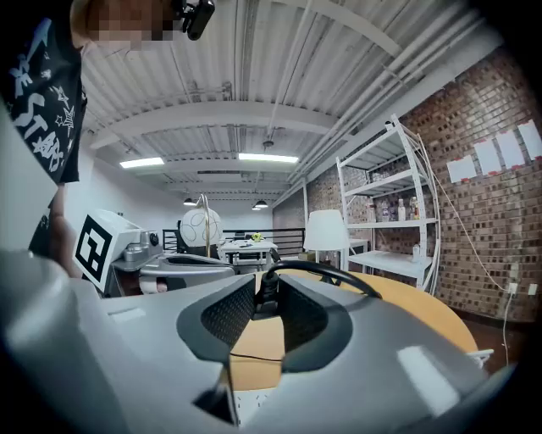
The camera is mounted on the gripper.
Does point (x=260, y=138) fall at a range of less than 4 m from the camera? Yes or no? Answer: Yes.
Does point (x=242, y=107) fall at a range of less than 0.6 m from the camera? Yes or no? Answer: No.
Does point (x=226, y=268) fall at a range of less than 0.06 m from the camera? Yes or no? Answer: No.
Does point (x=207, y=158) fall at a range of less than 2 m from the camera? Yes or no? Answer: No.
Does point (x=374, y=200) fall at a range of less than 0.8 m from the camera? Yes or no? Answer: No.
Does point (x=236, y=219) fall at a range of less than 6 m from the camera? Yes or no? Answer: Yes.
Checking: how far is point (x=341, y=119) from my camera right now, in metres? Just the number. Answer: 1.38
